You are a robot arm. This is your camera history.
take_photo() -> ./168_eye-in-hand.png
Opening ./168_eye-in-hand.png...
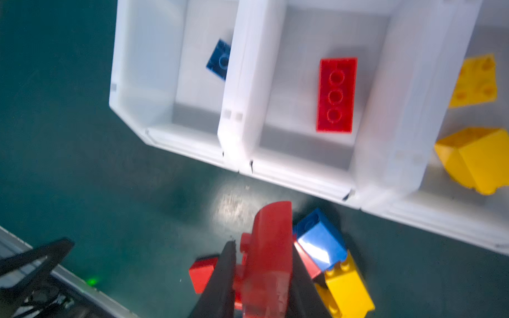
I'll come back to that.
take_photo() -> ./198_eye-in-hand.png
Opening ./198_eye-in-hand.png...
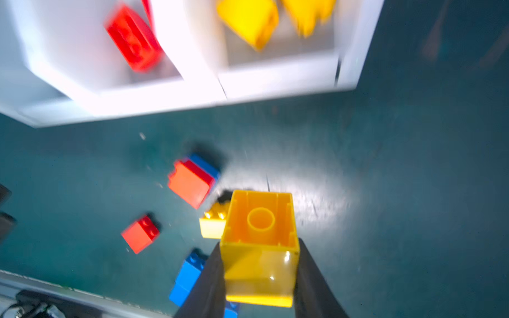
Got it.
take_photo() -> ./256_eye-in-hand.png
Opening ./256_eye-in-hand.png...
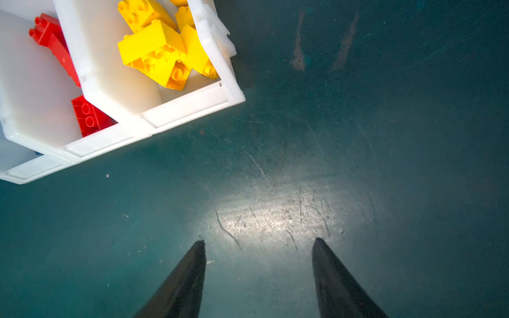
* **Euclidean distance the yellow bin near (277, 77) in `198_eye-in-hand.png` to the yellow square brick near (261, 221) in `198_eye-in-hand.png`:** 102 millimeters
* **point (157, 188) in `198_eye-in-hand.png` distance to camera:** 250 millimeters
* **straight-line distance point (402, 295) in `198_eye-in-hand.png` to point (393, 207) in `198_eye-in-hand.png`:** 97 millimeters
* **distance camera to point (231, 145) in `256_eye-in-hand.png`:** 226 millimeters
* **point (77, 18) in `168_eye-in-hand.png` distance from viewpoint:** 254 millimeters
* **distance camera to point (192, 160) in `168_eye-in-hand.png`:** 249 millimeters
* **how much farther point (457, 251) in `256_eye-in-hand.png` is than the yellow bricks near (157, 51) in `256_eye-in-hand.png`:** 27 millimeters
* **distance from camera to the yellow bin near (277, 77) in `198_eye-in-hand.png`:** 142 millimeters
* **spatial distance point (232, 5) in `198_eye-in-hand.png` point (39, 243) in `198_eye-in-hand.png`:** 472 millimeters
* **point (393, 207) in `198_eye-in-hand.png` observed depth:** 192 millimeters
